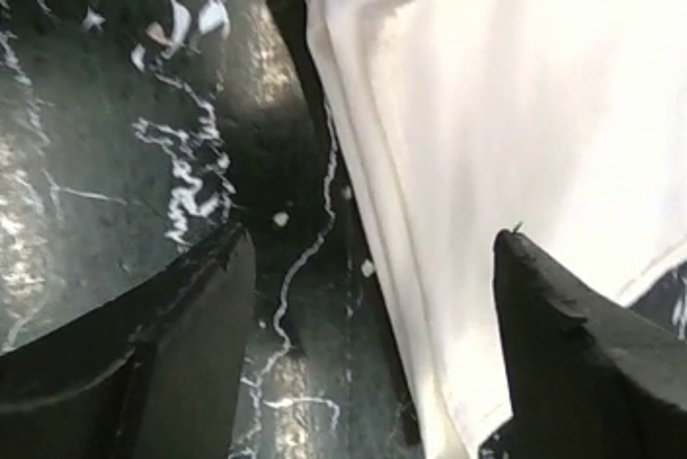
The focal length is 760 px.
Does the ray from the fingers go within 0.04 meters of the cloth seen at (529,65)?
(A) Yes (B) No
(B) No
What is the projected distance from the fingertips to the cloth seen at (529,65) along the approach direction?
(A) 0.606 meters (B) 0.138 meters (C) 0.066 meters (D) 0.290 meters
(B) 0.138 meters
